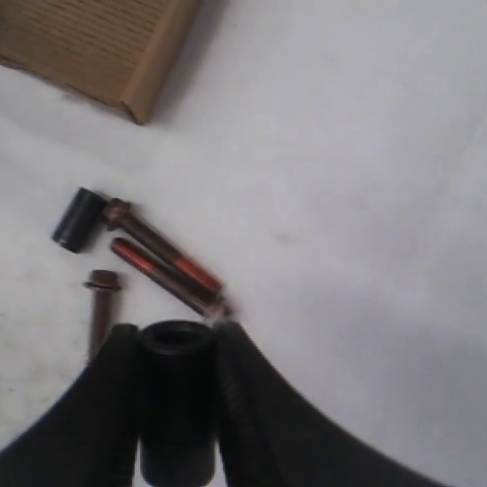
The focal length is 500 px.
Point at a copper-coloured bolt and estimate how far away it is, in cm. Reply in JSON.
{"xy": [118, 213], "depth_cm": 26.5}
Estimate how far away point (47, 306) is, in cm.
28.4
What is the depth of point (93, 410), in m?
0.079
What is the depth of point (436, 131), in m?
0.256
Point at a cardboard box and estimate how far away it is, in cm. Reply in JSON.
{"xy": [111, 50], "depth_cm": 28.9}
